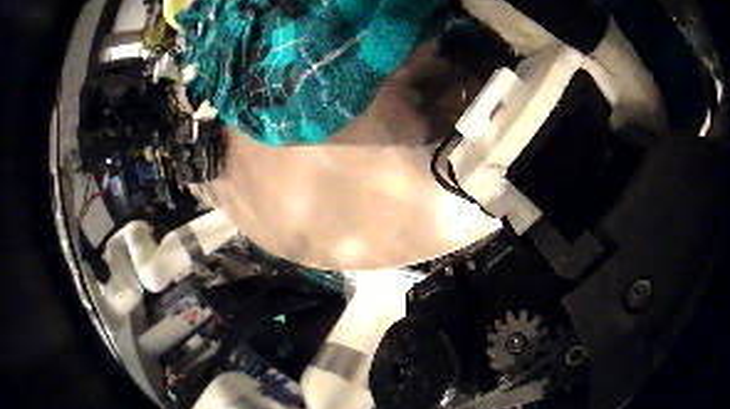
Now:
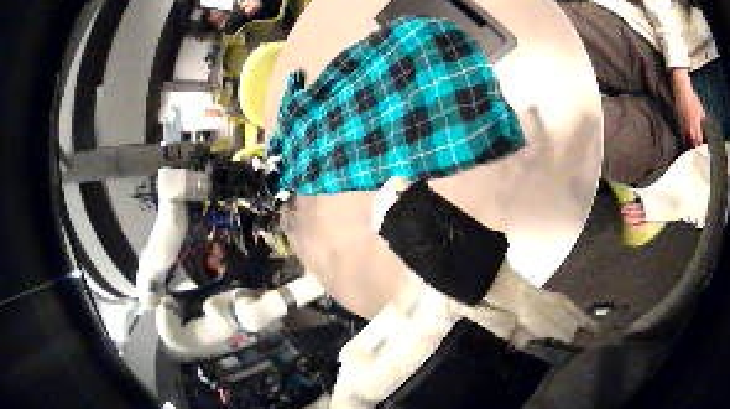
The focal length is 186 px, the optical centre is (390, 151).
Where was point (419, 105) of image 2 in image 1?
out of view
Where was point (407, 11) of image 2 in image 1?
out of view
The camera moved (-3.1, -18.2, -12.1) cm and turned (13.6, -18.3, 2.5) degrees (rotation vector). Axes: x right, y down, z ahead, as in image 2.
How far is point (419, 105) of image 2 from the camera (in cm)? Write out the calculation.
Match in image 1: out of view, so can't triangulate
Depth ~ 25.3 cm
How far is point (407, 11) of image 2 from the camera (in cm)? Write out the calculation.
Match in image 1: out of view, so can't triangulate
Depth ~ 27.4 cm
